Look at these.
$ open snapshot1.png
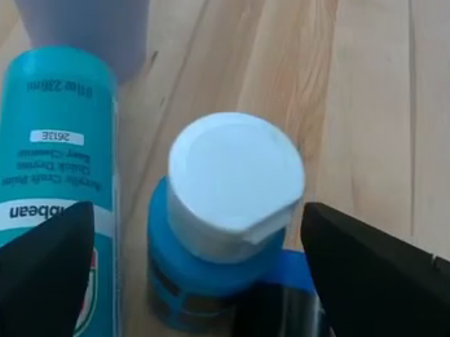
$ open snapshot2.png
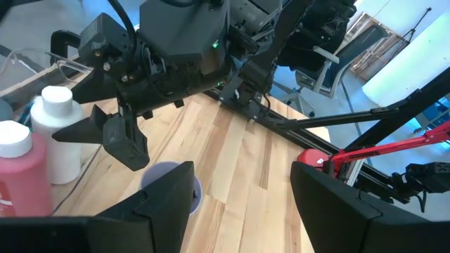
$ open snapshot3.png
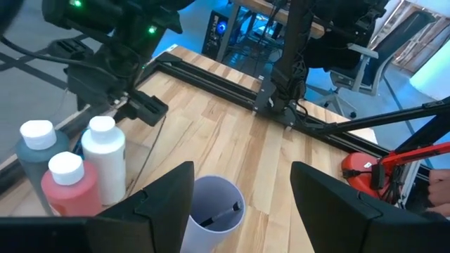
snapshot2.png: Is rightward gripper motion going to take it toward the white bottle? nope
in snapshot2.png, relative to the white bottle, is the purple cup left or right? right
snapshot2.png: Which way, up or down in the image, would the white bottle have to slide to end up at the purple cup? down
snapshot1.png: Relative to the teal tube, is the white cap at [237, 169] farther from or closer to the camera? closer
